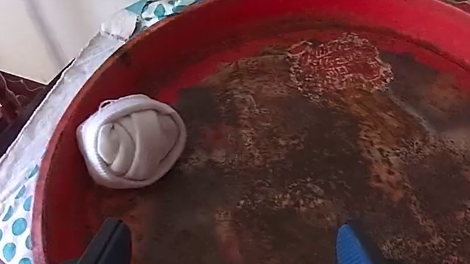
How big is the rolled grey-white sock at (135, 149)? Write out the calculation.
Real size: about 5.1 cm
Endpoints: (121, 97), (145, 186)
Size in pixels = sqrt((145 - 121)^2 + (186 - 97)^2) = 92 px
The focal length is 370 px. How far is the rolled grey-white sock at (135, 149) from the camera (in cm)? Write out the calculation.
Depth = focal length * real size / size in pixels = 370 * 5.1 / 92 = 20.5 cm
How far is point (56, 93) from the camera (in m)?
0.548
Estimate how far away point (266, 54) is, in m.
0.286
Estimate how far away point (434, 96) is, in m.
0.229
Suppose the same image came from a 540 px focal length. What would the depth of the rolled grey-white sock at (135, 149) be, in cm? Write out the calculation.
Depth = focal length * real size / size in pixels = 540 * 5.1 / 92 = 29.9 cm
